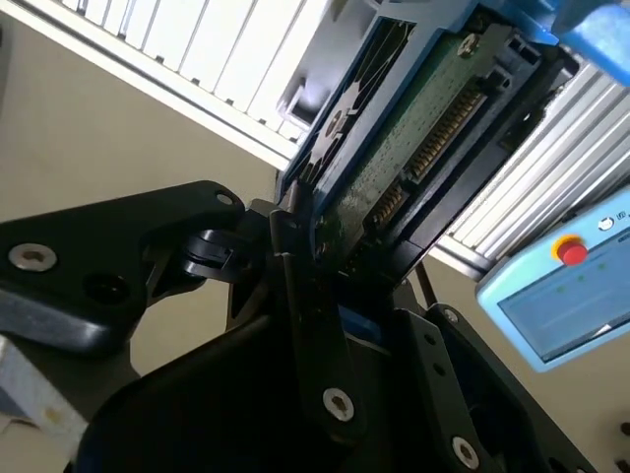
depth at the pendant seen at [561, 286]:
50.4 centimetres
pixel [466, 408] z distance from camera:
8.1 centimetres
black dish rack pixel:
can't see any black dish rack
